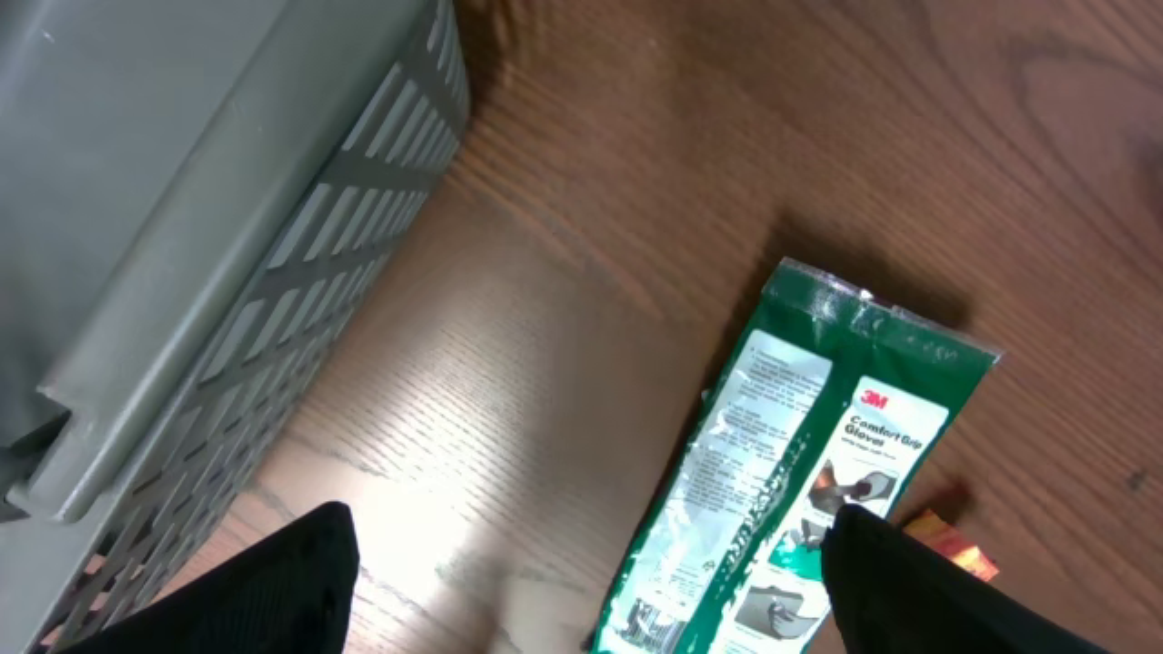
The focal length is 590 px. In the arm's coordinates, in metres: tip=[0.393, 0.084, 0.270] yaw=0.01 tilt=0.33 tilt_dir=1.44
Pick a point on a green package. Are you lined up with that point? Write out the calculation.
Green package: at (849, 378)
Spot straight below the gripper: (563, 322)
Error right in the picture ≈ 0.166 m
Error up in the picture ≈ -0.027 m
Picture right, in the arm's axes = (cos(yaw), sin(yaw)) = (cos(0.01), sin(0.01)) = (1.000, 0.010)
Picture up, in the arm's axes = (-sin(yaw), cos(yaw)) = (-0.010, 1.000)
Move = error right * picture right + error up * picture up = 0.166 * (1.000, 0.010) + (-0.027) * (-0.010, 1.000) = (0.166, -0.025) m
Target = tip + move = (0.393, 0.084) + (0.166, -0.025) = (0.559, 0.059) m
Length of the move = sqrt(0.166^2 + (-0.025)^2) = 0.168 m
Lined up (within 0.02 m)? 0.168 >= 0.02, so no
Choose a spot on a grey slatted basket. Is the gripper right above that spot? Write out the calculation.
Grey slatted basket: at (99, 547)
Spot straight below the gripper: (563, 322)
Error right in the picture ≈ -0.135 m
Error up in the picture ≈ -0.041 m
Picture right, in the arm's axes = (cos(yaw), sin(yaw)) = (cos(0.01), sin(0.01)) = (1.000, 0.010)
Picture up, in the arm's axes = (-sin(yaw), cos(yaw)) = (-0.010, 1.000)
Move = error right * picture right + error up * picture up = -0.135 * (1.000, 0.010) + (-0.041) * (-0.010, 1.000) = (-0.135, -0.042) m
Target = tip + move = (0.393, 0.084) + (-0.135, -0.042) = (0.258, 0.042) m
Length of the move = sqrt((-0.135)^2 + (-0.042)^2) = 0.141 m
Lined up (within 0.02 m)? 0.141 >= 0.02, so no
